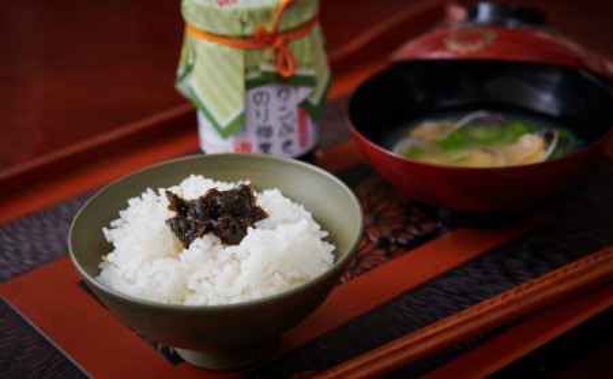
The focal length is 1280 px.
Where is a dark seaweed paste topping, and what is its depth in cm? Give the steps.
Position in the image: (215, 214)
Opposite edges: (166, 221), (263, 210)
Size in the image = sqrt((263 - 166)**2 + (221 - 210)**2) = 98 px
Real size ~ 4.1 cm
Distance = focal length * real size / size in the image = 1280 * 4.1 / 98 = 53.6 cm
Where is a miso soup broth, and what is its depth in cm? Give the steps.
Position in the image: (482, 139)
Opposite edges: (382, 141), (580, 139)
Size in the image = sqrt((580 - 382)**2 + (141 - 139)**2) = 198 px
Real size ~ 10.3 cm
Distance = focal length * real size / size in the image = 1280 * 10.3 / 198 = 66.6 cm
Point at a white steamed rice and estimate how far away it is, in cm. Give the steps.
Position in the image: (206, 256)
Opposite edges: (102, 259), (331, 248)
Size in the image = sqrt((331 - 102)**2 + (259 - 248)**2) = 229 px
Real size ~ 9.2 cm
Distance = focal length * real size / size in the image = 1280 * 9.2 / 229 = 51.4 cm
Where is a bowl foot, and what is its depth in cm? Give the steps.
Position in the image: (226, 356)
Opposite edges: (181, 357), (275, 348)
Size in the image = sqrt((275 - 181)**2 + (357 - 348)**2) = 94 px
Real size ~ 3.9 cm
Distance = focal length * real size / size in the image = 1280 * 3.9 / 94 = 53.1 cm
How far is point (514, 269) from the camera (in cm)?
59.6
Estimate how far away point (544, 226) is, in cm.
62.8
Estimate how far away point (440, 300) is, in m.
0.575
